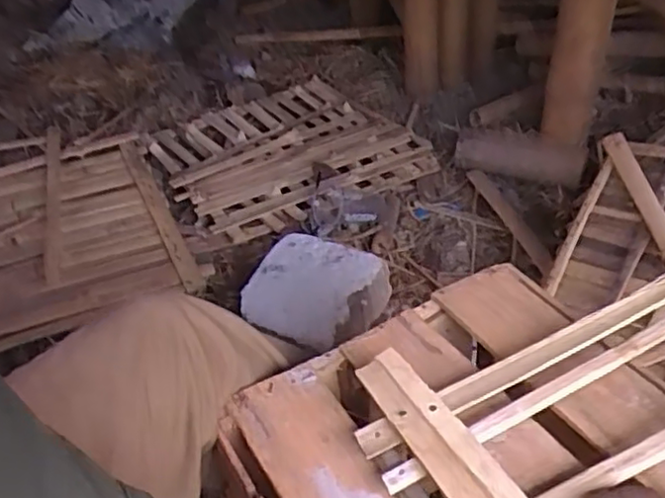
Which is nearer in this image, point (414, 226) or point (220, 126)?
point (414, 226)

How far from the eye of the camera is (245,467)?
59.1 centimetres

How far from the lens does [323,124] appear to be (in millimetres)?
1539

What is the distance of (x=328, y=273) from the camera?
3.466 feet

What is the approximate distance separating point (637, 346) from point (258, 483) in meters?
0.354

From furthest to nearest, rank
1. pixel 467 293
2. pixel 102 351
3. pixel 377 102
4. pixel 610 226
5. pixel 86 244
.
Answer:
pixel 377 102, pixel 86 244, pixel 610 226, pixel 467 293, pixel 102 351

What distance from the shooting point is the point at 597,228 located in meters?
1.063

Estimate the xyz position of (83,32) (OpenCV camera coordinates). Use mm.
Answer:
(-675, -589, 1869)

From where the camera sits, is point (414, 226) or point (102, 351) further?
point (414, 226)

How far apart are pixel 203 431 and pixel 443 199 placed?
2.925 feet

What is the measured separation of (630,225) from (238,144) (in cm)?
81.3

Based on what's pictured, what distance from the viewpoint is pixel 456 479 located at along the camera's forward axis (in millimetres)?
527

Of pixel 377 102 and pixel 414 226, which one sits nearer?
pixel 414 226

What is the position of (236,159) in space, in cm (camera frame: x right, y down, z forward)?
(-20.1, -18.6, 143.3)

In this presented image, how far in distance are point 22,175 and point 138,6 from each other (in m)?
0.897

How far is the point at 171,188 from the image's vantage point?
4.458 ft

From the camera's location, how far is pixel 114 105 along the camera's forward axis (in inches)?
63.26

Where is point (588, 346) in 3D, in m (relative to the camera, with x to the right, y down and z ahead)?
(0.230, 0.088, 0.620)

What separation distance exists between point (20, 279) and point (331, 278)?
499mm

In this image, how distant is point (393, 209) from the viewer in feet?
4.465

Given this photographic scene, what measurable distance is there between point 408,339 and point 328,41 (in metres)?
1.288

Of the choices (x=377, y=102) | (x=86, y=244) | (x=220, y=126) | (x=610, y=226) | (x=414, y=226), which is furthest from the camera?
(x=377, y=102)

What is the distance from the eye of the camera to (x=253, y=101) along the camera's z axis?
1.615 meters
